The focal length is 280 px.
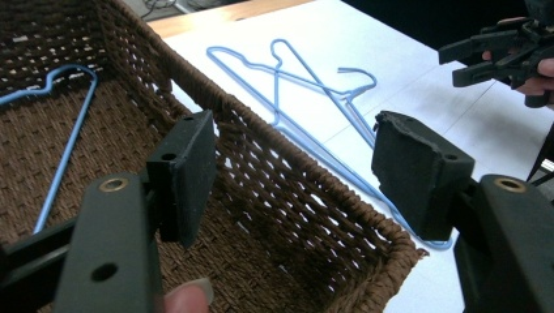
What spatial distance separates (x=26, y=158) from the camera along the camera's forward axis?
262mm

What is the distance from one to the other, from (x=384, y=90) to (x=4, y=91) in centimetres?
47.8

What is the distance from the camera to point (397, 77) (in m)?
0.47

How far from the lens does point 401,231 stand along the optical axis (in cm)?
13.9

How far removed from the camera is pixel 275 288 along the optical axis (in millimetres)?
222

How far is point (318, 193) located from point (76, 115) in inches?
11.31

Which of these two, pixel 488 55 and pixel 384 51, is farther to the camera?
pixel 384 51

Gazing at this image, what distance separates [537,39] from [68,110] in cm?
53.4

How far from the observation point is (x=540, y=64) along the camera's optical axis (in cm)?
31.4

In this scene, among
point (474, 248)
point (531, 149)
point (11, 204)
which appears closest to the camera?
point (474, 248)

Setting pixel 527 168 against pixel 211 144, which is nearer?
pixel 211 144

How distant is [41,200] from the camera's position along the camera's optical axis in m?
0.24

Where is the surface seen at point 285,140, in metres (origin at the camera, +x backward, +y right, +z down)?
(-0.174, 0.005, -0.010)

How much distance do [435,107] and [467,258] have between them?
42.0 cm

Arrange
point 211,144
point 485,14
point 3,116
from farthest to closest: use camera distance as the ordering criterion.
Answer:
point 485,14
point 3,116
point 211,144

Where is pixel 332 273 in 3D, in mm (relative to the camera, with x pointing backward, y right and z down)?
(-188, 37, 78)

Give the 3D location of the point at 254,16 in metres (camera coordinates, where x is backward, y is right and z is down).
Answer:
(-0.575, -0.047, -0.287)

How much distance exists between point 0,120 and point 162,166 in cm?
32.6

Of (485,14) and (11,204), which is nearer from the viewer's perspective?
(11,204)

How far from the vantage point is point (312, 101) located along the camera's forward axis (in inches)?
15.56

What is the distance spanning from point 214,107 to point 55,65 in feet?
0.78

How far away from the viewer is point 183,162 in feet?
0.26

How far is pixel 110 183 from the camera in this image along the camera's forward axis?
0.251ft
